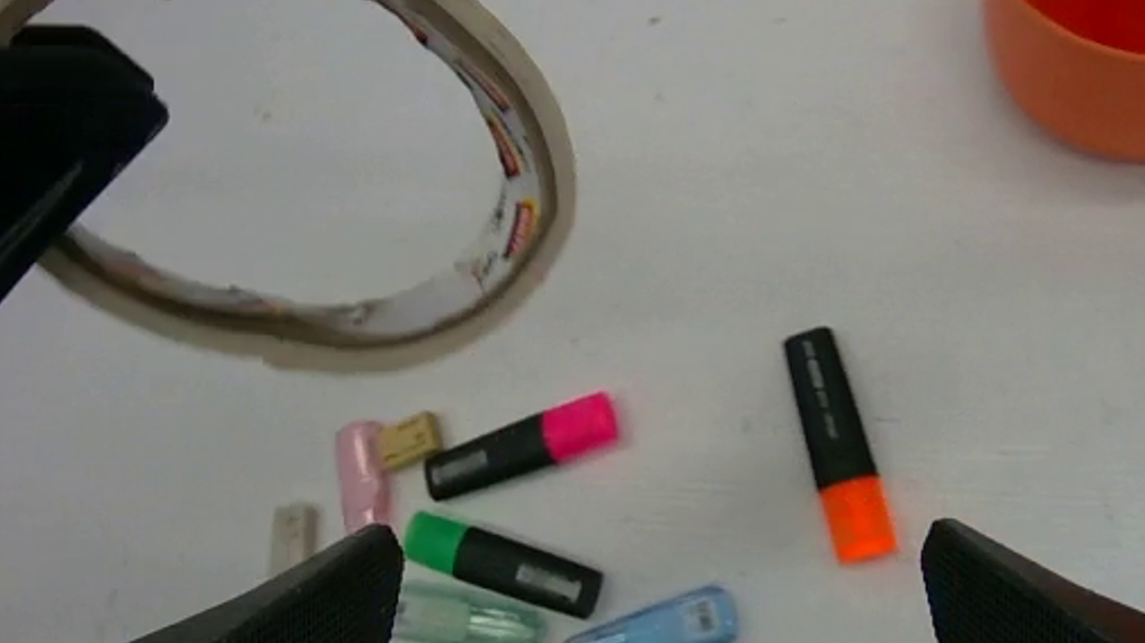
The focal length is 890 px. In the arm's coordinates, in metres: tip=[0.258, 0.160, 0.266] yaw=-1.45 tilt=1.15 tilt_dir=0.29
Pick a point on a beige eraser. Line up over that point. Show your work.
Beige eraser: at (408, 442)
Spot straight below the gripper: (875, 598)
Error right in the picture ~ -0.232 m
Error up in the picture ~ 0.083 m
Picture right, in the arm's axes = (cos(yaw), sin(yaw)) = (cos(-1.45), sin(-1.45)) = (0.121, -0.993)
Picture up, in the arm's axes = (-sin(yaw), cos(yaw)) = (0.993, 0.121)
Move = error right * picture right + error up * picture up = -0.232 * (0.121, -0.993) + 0.083 * (0.993, 0.121) = (0.054, 0.240) m
New position = tip + move = (0.258, 0.160) + (0.054, 0.240) = (0.312, 0.400) m
Distance to move = sqrt(0.054**2 + 0.240**2) = 0.246 m
Lined up already (within 0.02 m)? 0.246 >= 0.02, so no
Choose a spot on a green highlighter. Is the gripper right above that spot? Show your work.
Green highlighter: at (501, 564)
Spot straight below the gripper: (875, 598)
Error right in the picture ~ -0.173 m
Error up in the picture ~ 0.018 m
Picture right, in the arm's axes = (cos(yaw), sin(yaw)) = (cos(-1.45), sin(-1.45)) = (0.121, -0.993)
Picture up, in the arm's axes = (-sin(yaw), cos(yaw)) = (0.993, 0.121)
Move = error right * picture right + error up * picture up = -0.173 * (0.121, -0.993) + 0.018 * (0.993, 0.121) = (-0.003, 0.174) m
New position = tip + move = (0.258, 0.160) + (-0.003, 0.174) = (0.255, 0.334) m
Distance to move = sqrt((-0.003)**2 + 0.174**2) = 0.174 m
Lined up (within 0.02 m)? 0.174 >= 0.02, so no
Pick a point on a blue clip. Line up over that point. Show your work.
Blue clip: at (648, 635)
Spot straight below the gripper: (875, 598)
Error right in the picture ~ -0.100 m
Error up in the picture ~ -0.015 m
Picture right, in the arm's axes = (cos(yaw), sin(yaw)) = (cos(-1.45), sin(-1.45)) = (0.121, -0.993)
Picture up, in the arm's axes = (-sin(yaw), cos(yaw)) = (0.993, 0.121)
Move = error right * picture right + error up * picture up = -0.100 * (0.121, -0.993) + (-0.015) * (0.993, 0.121) = (-0.027, 0.097) m
New position = tip + move = (0.258, 0.160) + (-0.027, 0.097) = (0.231, 0.257) m
Distance to move = sqrt((-0.027)**2 + 0.097**2) = 0.101 m
Lined up already (within 0.02 m)? 0.101 >= 0.02, so no
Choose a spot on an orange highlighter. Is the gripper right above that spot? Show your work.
Orange highlighter: at (838, 444)
Spot straight below the gripper: (875, 598)
Error right in the picture ~ -0.010 m
Error up in the picture ~ 0.065 m
Picture right, in the arm's axes = (cos(yaw), sin(yaw)) = (cos(-1.45), sin(-1.45)) = (0.121, -0.993)
Picture up, in the arm's axes = (-sin(yaw), cos(yaw)) = (0.993, 0.121)
Move = error right * picture right + error up * picture up = -0.010 * (0.121, -0.993) + 0.065 * (0.993, 0.121) = (0.063, 0.018) m
New position = tip + move = (0.258, 0.160) + (0.063, 0.018) = (0.321, 0.178) m
Distance to move = sqrt(0.063**2 + 0.018**2) = 0.066 m
Lined up (within 0.02 m)? 0.066 >= 0.02, so no
